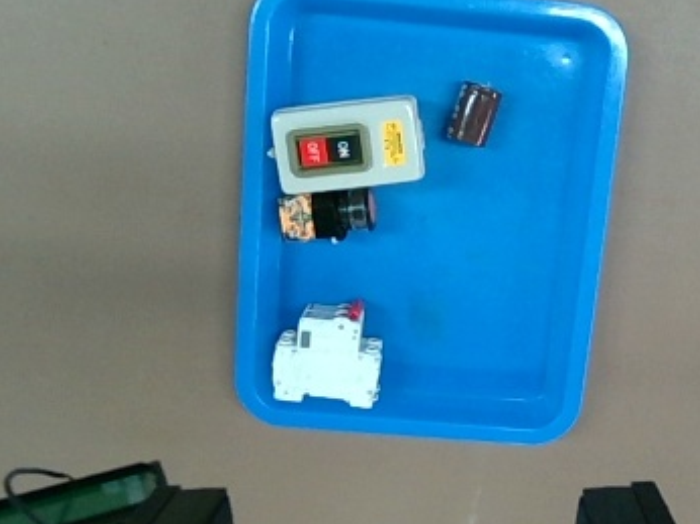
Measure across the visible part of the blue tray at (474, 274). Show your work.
True size ≈ 26.2 cm
Edge pixels: (243, 195), (605, 228)
Size in pixels = √((605 − 243)² + (228 − 195)²) = 364 px
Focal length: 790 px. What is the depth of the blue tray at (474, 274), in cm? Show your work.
Distance from the camera = focal length × true size ÷ size in pixels = 790 × 26.2 ÷ 364 = 56.9 cm
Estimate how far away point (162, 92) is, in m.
0.570
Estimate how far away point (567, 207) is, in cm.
59.5
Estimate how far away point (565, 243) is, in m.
0.599
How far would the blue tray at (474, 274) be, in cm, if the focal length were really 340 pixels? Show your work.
Distance from the camera = focal length × true size ÷ size in pixels = 340 × 26.2 ÷ 364 = 24.5 cm
